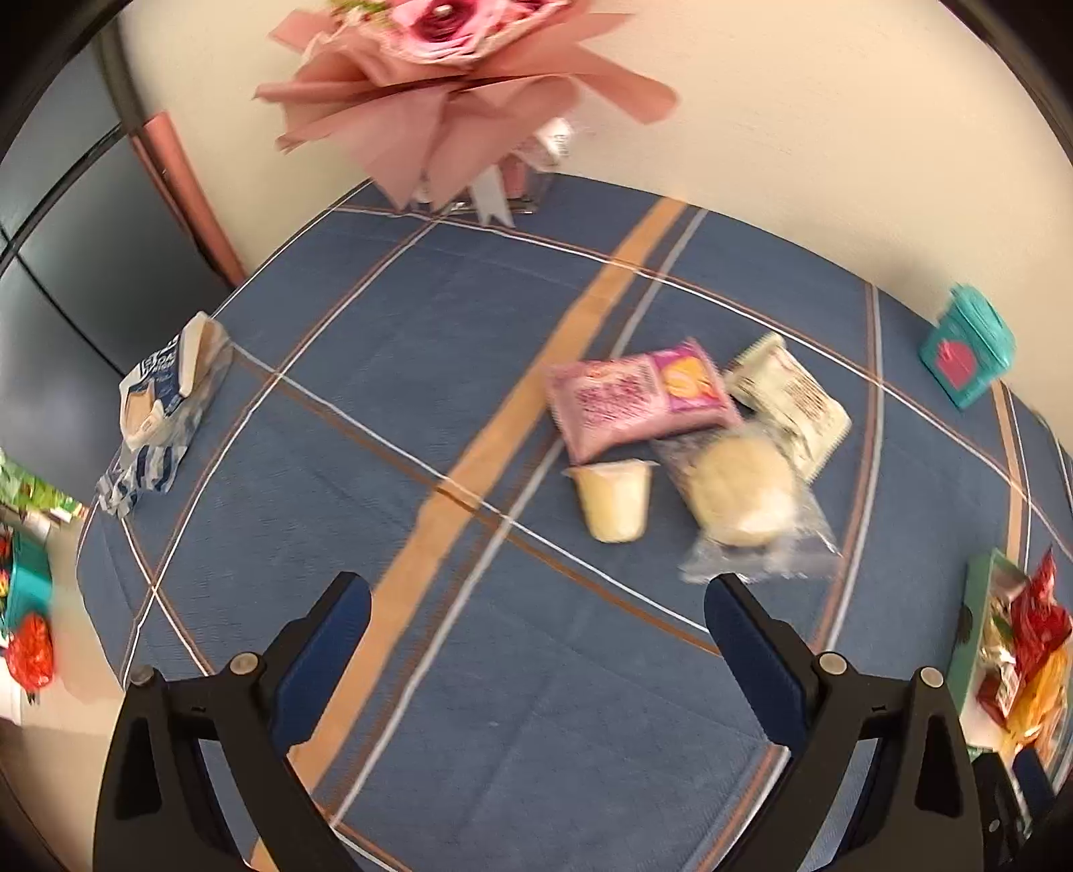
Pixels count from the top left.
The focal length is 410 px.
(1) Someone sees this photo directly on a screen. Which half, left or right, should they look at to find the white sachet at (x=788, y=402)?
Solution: right
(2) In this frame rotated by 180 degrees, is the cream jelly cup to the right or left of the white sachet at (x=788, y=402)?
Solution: right
